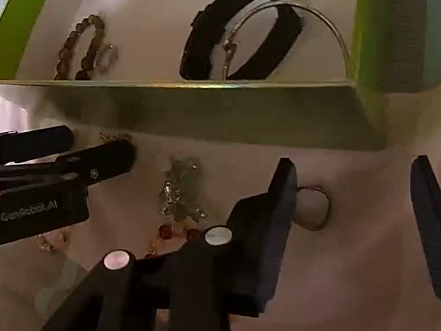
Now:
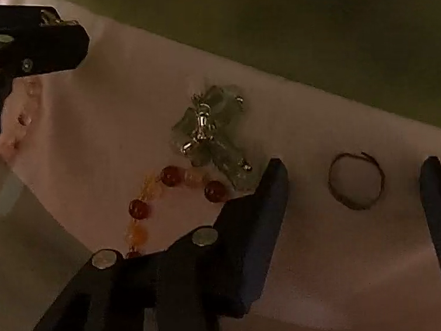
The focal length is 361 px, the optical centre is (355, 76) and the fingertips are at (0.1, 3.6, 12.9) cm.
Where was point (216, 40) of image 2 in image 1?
[172, 126]
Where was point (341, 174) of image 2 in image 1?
[299, 203]
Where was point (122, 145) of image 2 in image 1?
[130, 218]
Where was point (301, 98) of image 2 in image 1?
[236, 155]
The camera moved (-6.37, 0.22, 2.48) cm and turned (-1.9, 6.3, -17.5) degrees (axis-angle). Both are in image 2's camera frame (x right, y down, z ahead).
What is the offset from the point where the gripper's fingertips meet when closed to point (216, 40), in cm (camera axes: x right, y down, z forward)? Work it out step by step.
In image 1: (172, 126)
Lens distortion: too large to triangulate
Estimated depth ≈ 12.7 cm
Right of the camera ≈ -5.2 cm
Down from the camera ≈ -1.3 cm
From the fingertips = (right, down, depth) − fingertips = (-5.2, -1.3, 12.7) − (0.1, 3.6, 12.9) = (-5.3, -4.9, -0.2) cm
If I closed now, would that point be between the fingertips? no
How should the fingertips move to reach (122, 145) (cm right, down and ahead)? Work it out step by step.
In image 1: (130, 218)
Lens distortion: too large to triangulate
Estimated depth ≈ 12.2 cm
Right of the camera ≈ -9.4 cm
Down from the camera ≈ 2.8 cm
From the fingertips = (right, down, depth) − fingertips = (-9.4, 2.8, 12.2) − (0.1, 3.6, 12.9) = (-9.5, -0.8, -0.7) cm
If I closed now, would that point be between the fingertips? no
